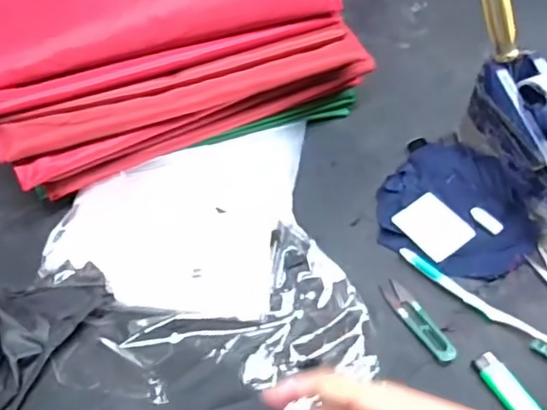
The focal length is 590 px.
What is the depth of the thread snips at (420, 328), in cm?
56.2
